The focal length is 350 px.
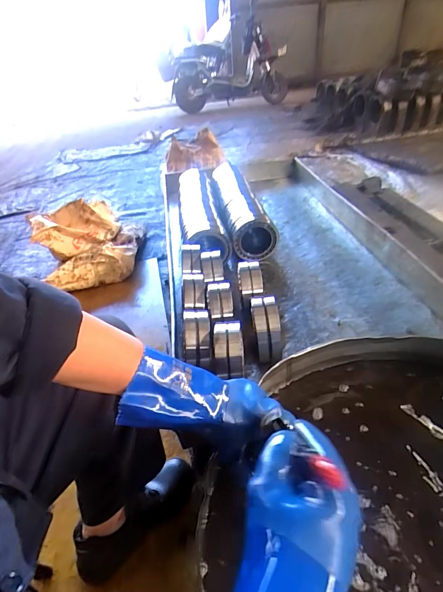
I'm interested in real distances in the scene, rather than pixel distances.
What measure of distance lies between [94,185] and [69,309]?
234.0cm

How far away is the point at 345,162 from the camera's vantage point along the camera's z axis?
2.24 metres

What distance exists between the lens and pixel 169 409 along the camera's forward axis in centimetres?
39.8

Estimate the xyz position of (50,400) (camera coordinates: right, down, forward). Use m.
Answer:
(-0.228, 0.139, 0.466)

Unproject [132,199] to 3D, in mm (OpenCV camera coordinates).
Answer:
(-553, -601, 2169)

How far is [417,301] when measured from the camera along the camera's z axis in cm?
97.4

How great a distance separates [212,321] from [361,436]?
1.402 feet

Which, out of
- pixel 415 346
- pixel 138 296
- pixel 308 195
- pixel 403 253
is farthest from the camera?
pixel 308 195

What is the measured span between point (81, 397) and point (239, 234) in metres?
0.85

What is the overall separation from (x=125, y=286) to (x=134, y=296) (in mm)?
54

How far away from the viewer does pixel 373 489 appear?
453mm

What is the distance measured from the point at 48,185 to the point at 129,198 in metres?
0.79

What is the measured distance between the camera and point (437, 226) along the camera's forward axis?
1396mm

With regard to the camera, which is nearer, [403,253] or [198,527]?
[198,527]

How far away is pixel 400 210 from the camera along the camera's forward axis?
4.914 ft

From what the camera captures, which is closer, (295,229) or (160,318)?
(160,318)

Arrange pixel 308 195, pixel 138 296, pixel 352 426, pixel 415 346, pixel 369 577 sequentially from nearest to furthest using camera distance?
pixel 369 577 → pixel 352 426 → pixel 415 346 → pixel 138 296 → pixel 308 195

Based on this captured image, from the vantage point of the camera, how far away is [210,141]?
6.888 feet

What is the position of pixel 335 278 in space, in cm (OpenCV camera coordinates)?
(37.0, -5.8, 113.6)

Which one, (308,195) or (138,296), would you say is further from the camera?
(308,195)

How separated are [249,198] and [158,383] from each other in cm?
108.0

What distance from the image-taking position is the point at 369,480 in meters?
0.46

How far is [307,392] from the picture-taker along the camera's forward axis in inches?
22.82
